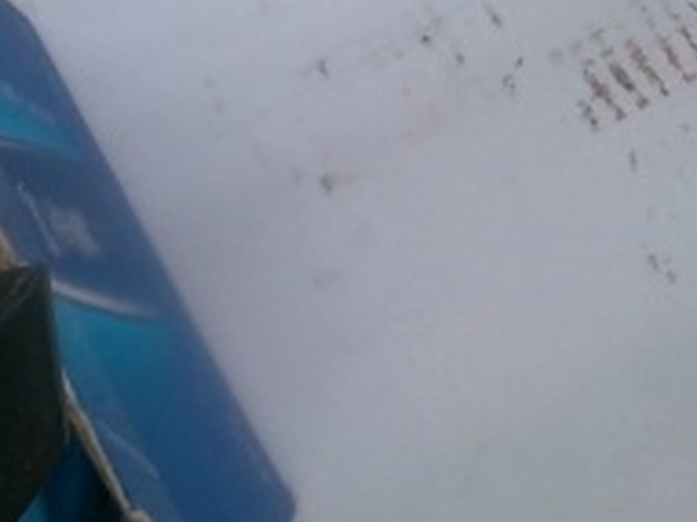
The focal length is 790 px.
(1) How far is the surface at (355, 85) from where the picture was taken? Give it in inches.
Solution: approx. 13.6 inches
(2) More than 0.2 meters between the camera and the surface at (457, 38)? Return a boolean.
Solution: true
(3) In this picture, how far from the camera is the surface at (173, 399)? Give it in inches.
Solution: approx. 9.7 inches
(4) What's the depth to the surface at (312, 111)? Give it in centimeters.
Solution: approx. 34.5 centimeters
